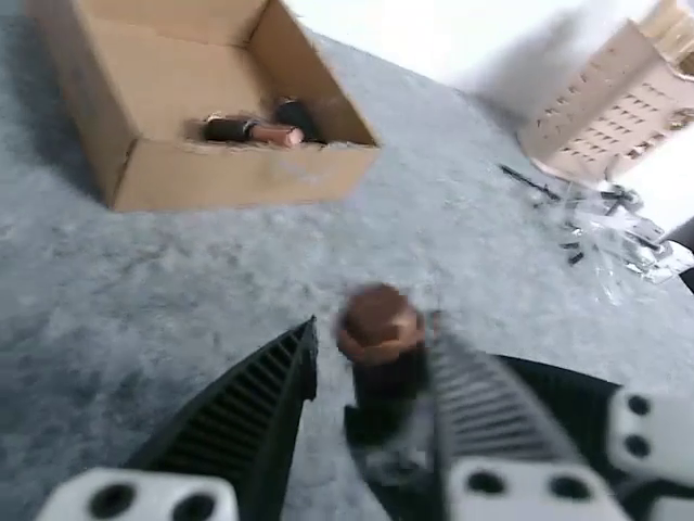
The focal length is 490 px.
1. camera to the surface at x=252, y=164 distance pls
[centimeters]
The surface at x=252, y=164 sits about 24.3 cm away.
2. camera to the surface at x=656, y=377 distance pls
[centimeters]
The surface at x=656, y=377 sits about 41.1 cm away.
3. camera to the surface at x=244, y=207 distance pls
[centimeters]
The surface at x=244, y=207 sits about 27.5 cm away.
